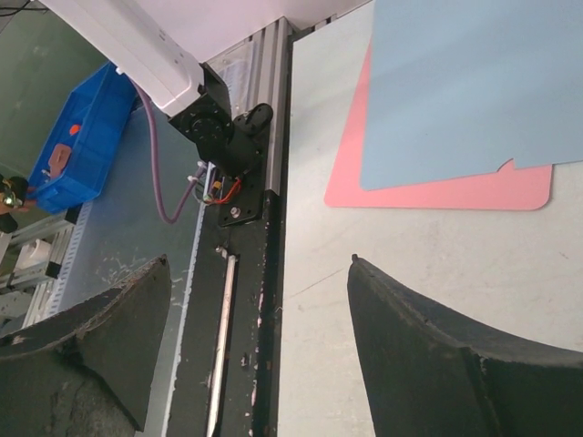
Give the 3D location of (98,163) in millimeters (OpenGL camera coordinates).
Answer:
(-400, 114, -785)

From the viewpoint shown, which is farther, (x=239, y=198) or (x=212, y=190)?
(x=212, y=190)

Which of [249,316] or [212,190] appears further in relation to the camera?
[212,190]

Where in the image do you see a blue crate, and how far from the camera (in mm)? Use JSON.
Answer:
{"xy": [79, 137], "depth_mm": 757}

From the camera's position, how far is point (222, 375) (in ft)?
1.420

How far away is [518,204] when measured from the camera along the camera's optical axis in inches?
13.78

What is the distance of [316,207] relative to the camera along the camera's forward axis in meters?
0.470

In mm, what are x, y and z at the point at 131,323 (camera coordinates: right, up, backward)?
(-42, -27, -99)

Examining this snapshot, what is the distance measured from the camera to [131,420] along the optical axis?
0.325 ft

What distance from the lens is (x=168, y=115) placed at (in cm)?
44.3

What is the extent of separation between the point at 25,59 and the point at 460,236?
5.291 ft

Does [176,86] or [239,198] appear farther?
[239,198]

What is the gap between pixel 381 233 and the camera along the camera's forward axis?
1.344 feet

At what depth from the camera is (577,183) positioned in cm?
33.4

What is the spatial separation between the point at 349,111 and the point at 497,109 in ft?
0.566

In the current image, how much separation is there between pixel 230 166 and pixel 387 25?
11.22 inches

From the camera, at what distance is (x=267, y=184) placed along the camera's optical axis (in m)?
0.524

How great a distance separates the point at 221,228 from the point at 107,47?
26.0 cm
